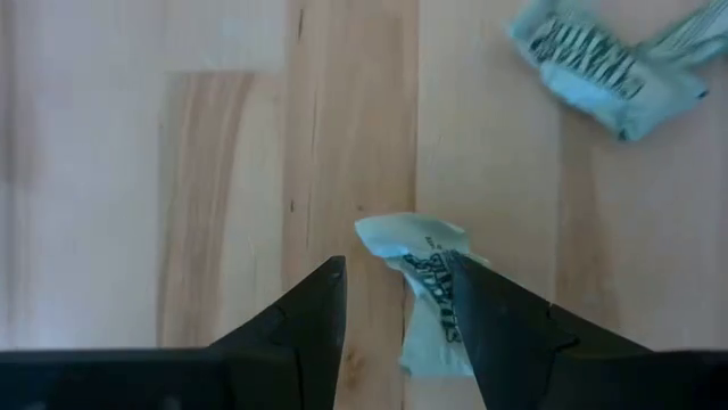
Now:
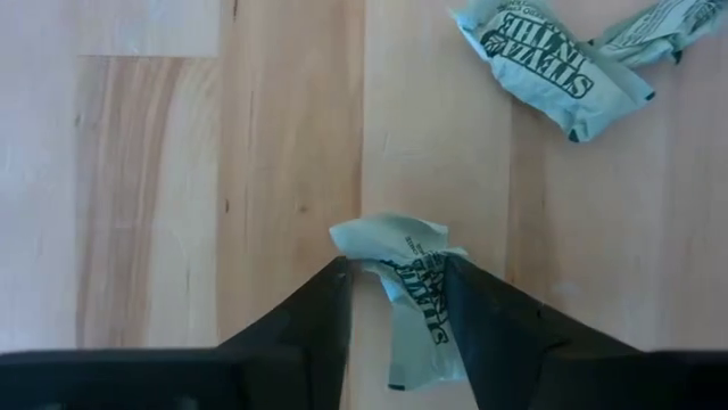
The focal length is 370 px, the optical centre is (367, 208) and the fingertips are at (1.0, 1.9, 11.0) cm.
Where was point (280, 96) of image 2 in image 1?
[340, 103]
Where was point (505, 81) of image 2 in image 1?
[554, 85]
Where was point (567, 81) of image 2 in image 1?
[616, 83]
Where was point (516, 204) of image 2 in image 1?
[566, 203]
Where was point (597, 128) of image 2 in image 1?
[648, 126]
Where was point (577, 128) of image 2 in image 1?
[627, 127]
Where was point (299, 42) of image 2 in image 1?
[359, 54]
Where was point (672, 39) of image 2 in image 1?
[724, 38]
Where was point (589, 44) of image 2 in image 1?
[638, 47]
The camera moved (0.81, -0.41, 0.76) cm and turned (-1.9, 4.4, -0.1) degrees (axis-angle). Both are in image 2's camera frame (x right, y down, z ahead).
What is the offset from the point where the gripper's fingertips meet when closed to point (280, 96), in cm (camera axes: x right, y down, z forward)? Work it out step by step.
In image 1: (340, 103)
Lens distortion: small
Without the rotation = (340, 103) rotated by (1.9, -4.4, 0.1) degrees = (311, 89)
Parallax in x = 311 - 280 = 31 px
Pixels from centre = 311 - 367 = -56 px
Depth = (focal length × move right - pixels from centre × move ahead) / parallax = (370 × 0.81 - (-56) × 0.76) / 31 = (299.7 - (-42.56)) / 31 = 342.26 / 31 = 11.0 cm
Right of the camera = (x - centre x) × depth / focal length = (280 - 367) × 11.0 / 370 = -2.6 cm
Down from the camera = (y - centre y) × depth / focal length = (96 - 208) × 11.0 / 370 = -3.3 cm
From the fingertips = (right, down, depth) - fingertips = (-2.6, -3.3, 11.0) - (1.0, 1.9, 11.0) = (-3.6, -5.2, 0.0) cm
Between the fingers? no
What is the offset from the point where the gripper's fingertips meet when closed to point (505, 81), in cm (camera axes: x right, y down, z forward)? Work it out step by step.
In image 1: (554, 85)
Lens distortion: small
Without the rotation = (554, 85) rotated by (1.9, -4.4, 0.1) degrees = (522, 76)
Parallax in x = 522 - 505 = 17 px
Pixels from centre = 522 - 367 = 155 px
Depth = (focal length × move right - pixels from centre × move ahead) / parallax = (370 × 0.81 - 155 × 0.76) / 17 = (299.7 - 117.8) / 17 = 181.9 / 17 = 10.7 cm
Right of the camera = (x - centre x) × depth / focal length = (505 - 367) × 10.7 / 370 = 4.0 cm
Down from the camera = (y - centre y) × depth / focal length = (81 - 208) × 10.7 / 370 = -3.7 cm
From the fingertips = (right, down, depth) - fingertips = (4.0, -3.7, 10.7) - (1.0, 1.9, 11.0) = (3.0, -5.6, -0.3) cm
Between the fingers? no
